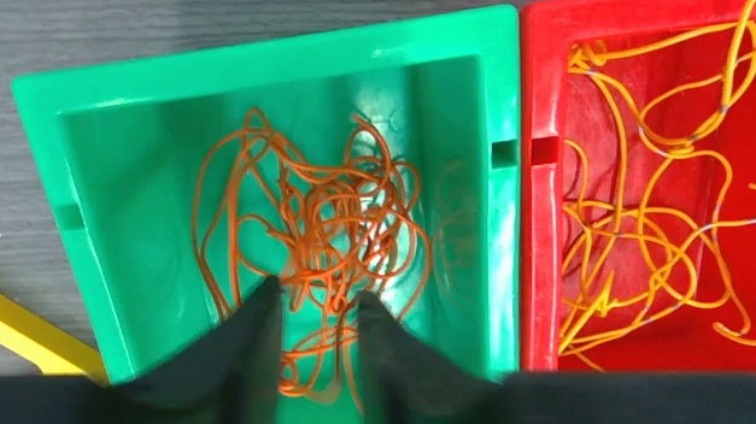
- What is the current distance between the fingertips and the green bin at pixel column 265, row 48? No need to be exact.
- Estimated at 68 mm.
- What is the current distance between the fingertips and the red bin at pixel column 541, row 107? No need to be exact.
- Estimated at 76 mm.
